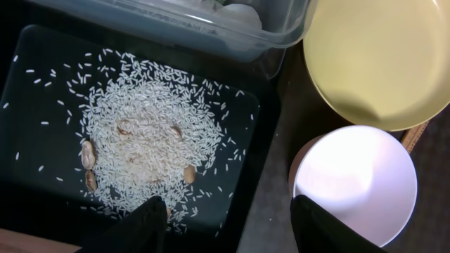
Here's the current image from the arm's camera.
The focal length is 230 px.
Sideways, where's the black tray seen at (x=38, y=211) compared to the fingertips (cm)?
18.5 centimetres left
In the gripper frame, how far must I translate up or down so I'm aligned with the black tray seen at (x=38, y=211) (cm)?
10.0 centimetres down
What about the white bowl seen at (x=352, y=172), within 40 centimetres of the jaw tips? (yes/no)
Yes
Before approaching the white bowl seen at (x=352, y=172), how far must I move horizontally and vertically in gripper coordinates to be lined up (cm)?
13.8 centimetres right and 8.1 centimetres down
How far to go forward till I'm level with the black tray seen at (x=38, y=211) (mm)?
92 millimetres
